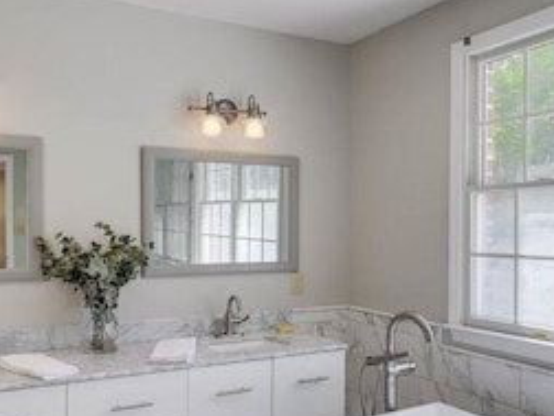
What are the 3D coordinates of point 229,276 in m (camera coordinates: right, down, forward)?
(-0.26, 0.40, 3.45)

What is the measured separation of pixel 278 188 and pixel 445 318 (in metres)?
1.24

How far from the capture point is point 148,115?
3.27 m

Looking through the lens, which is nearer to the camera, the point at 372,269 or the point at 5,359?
the point at 5,359

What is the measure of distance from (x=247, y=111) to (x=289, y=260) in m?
0.90

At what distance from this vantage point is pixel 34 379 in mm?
2451

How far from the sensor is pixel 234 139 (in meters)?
3.50

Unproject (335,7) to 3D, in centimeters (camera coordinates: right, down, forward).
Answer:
(32, -104, 324)

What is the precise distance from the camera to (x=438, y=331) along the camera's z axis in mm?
3019

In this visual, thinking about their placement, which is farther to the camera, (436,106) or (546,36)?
(436,106)

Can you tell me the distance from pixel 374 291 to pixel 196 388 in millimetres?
1298

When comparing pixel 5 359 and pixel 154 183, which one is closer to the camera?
pixel 5 359

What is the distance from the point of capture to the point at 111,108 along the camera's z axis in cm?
318

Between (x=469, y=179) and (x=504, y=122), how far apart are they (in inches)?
12.7

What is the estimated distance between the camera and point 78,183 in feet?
10.1

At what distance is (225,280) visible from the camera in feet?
11.3

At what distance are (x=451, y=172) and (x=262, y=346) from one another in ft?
4.29

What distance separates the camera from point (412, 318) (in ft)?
9.29

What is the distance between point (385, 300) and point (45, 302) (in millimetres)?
1820

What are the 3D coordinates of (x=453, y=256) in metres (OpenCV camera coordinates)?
(0.90, 0.25, 3.00)

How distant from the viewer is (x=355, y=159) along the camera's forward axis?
3790 mm
